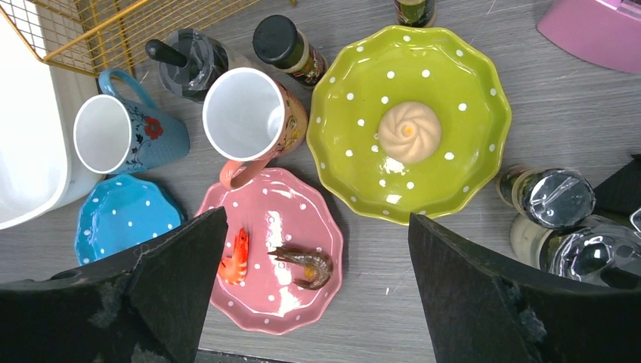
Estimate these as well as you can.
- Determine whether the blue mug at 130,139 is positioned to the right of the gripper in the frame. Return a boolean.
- false
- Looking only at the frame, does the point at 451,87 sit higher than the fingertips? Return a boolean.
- True.
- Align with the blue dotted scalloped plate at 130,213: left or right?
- I'd say left.
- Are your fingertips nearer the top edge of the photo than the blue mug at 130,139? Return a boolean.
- False.
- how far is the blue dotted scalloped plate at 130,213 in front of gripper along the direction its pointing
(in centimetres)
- The blue dotted scalloped plate at 130,213 is 17.3 centimetres ahead.
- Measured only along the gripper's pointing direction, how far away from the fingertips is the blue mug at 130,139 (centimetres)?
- 15.9 centimetres along the approach axis.
